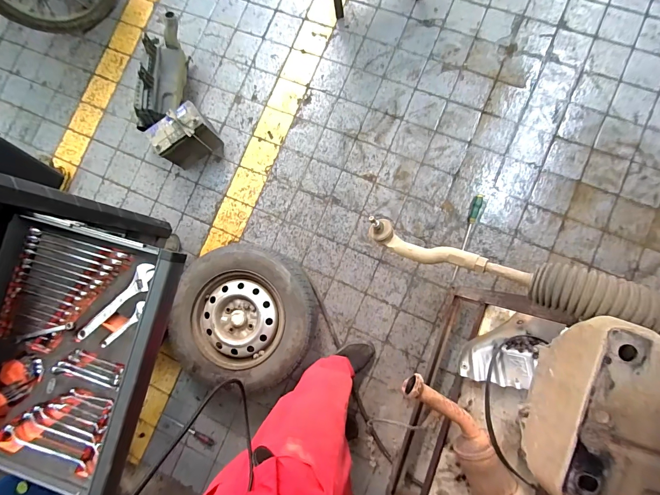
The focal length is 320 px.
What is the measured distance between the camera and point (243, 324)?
4.173ft

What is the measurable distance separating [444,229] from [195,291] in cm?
106.9

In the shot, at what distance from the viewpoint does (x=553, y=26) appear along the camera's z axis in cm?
137.3

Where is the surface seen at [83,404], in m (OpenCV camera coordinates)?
(-0.552, 0.352, 0.710)

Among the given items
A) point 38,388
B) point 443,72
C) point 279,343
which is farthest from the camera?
point 443,72

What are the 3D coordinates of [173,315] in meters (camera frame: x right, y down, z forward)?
(-0.630, 0.271, 1.272)

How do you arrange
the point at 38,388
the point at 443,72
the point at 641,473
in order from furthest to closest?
the point at 443,72 > the point at 38,388 > the point at 641,473

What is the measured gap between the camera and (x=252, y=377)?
1236 mm

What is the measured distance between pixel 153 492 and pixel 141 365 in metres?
1.131

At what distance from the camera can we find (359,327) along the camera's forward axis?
1354 mm

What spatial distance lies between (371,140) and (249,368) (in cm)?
109.5

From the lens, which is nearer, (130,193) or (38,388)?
(38,388)

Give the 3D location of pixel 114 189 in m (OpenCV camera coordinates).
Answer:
(-1.064, -0.286, 1.565)

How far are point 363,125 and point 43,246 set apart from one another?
120.6 cm

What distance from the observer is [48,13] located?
60.78 inches

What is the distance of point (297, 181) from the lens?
56.78 inches

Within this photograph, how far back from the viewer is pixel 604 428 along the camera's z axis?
0.288 m

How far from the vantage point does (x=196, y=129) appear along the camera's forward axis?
51.96 inches

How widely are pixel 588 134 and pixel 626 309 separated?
1.348 meters

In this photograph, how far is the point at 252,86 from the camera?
1517mm

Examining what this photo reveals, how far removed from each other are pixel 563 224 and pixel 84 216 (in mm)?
1720

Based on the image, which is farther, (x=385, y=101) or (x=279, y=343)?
(x=385, y=101)
